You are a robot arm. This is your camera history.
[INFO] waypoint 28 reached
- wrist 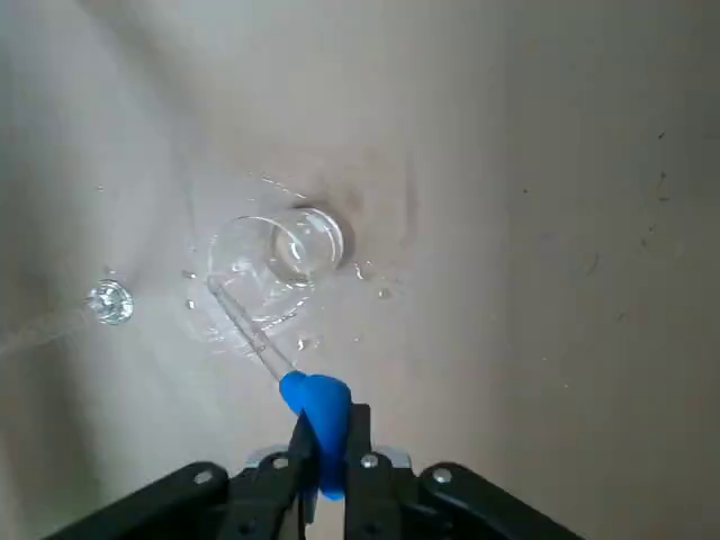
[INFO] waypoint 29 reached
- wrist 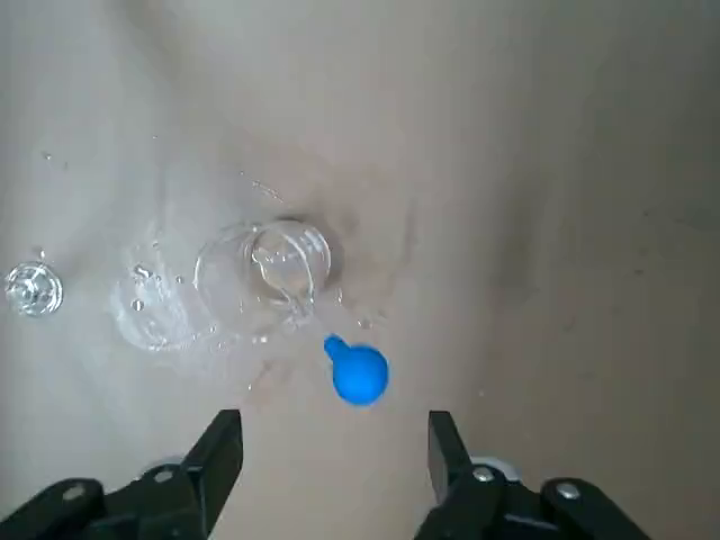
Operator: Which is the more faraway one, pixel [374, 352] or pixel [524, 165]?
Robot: Pixel [524, 165].
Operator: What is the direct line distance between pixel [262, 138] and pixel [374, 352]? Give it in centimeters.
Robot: 26.7 cm.
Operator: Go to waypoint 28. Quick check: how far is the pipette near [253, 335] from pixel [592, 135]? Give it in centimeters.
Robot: 41.5 cm.
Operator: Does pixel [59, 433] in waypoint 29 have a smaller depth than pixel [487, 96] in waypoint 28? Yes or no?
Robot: No.
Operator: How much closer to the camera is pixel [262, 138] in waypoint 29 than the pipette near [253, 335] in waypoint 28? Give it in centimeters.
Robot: 9.3 cm.
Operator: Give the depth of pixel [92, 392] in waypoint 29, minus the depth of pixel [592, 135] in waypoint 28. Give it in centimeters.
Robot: 8.7 cm.
